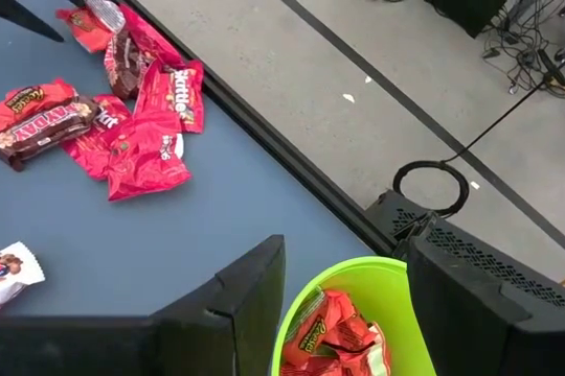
Measured from the camera, the candy at (12, 272) is twenty-five centimetres away.
Projected onto the approach axis, the distance from the fingertips to the lime green basket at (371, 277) comes to thirteen centimetres.
To face the lime green basket head-on, the hand should translate three centimetres to the right and ten centimetres down.
For alignment with the candy at (12, 272), the direction of travel is left.
The gripper's vertical error to the candy at (12, 272), expressed in its own frame, is nine centimetres down.
